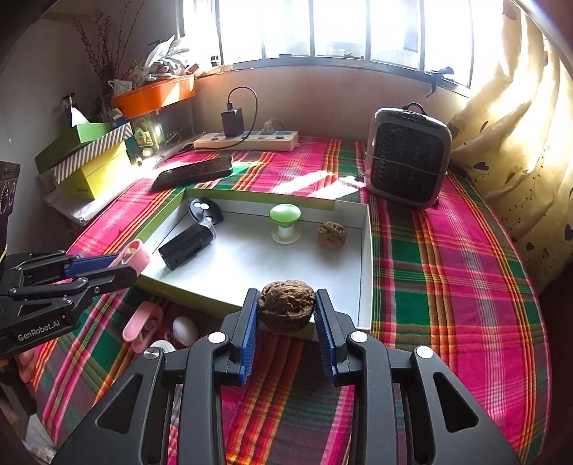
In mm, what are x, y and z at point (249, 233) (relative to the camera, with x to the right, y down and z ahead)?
(-41, -8, 256)

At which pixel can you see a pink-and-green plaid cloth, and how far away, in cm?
(448, 272), 19.9 cm

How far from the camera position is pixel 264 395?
132 millimetres

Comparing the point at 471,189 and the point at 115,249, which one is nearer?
the point at 115,249

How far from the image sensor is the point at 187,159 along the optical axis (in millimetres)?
465

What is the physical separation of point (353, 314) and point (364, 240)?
0.083m

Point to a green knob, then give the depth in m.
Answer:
(285, 221), 0.221 m

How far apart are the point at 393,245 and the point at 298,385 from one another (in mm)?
181

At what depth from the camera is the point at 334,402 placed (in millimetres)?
124

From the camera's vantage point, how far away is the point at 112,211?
12.85 inches

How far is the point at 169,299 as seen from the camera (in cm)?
18.4

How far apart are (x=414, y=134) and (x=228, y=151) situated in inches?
15.51

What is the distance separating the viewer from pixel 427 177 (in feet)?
0.787

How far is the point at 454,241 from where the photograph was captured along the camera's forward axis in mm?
234

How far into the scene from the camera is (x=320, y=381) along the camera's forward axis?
13.8cm

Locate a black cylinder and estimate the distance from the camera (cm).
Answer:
[188, 244], 21.6 cm

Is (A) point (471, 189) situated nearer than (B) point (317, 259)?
No

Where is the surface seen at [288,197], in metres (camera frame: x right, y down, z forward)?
(0.004, -0.049, 0.250)

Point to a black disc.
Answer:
[205,210]

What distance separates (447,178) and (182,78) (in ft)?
2.383

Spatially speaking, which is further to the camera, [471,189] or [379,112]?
[471,189]

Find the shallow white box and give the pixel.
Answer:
[365, 250]

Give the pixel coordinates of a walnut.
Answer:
(332, 234)
